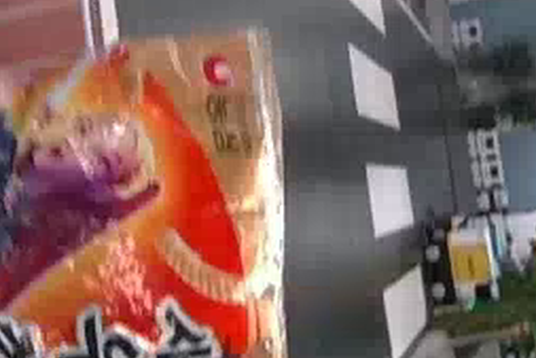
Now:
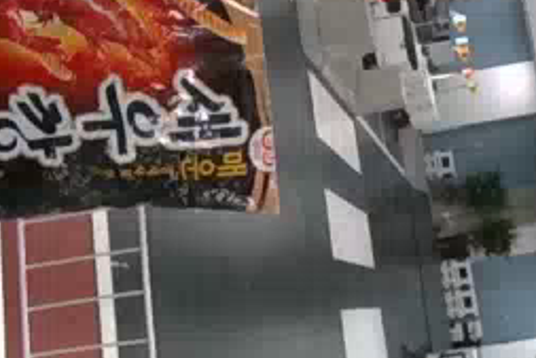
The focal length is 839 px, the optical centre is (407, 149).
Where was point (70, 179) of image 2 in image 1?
out of view
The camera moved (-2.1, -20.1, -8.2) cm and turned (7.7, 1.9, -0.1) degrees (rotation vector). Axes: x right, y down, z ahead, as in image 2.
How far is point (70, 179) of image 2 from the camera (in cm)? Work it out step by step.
In image 1: out of view, so can't triangulate
Depth by eye: about 43.8 cm
